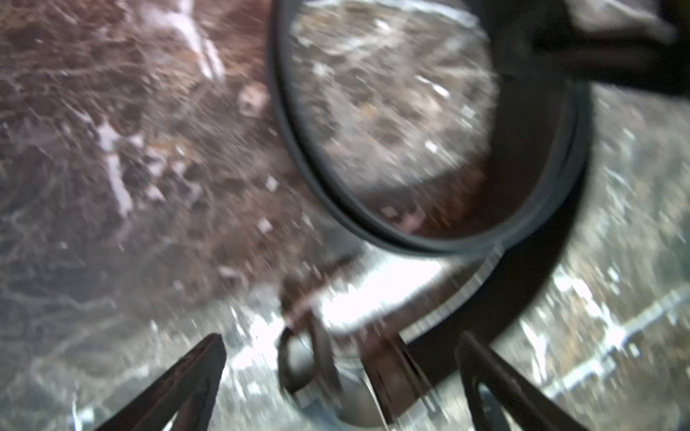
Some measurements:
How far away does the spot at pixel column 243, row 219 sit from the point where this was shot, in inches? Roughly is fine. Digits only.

5

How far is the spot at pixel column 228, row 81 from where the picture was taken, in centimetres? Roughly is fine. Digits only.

12

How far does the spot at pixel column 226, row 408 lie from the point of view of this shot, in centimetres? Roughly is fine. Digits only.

13

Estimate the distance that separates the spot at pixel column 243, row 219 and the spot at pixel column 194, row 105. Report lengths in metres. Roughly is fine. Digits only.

0.06

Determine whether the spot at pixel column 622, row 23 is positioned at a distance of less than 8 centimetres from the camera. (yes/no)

no

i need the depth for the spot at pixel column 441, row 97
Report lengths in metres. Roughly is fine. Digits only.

0.14

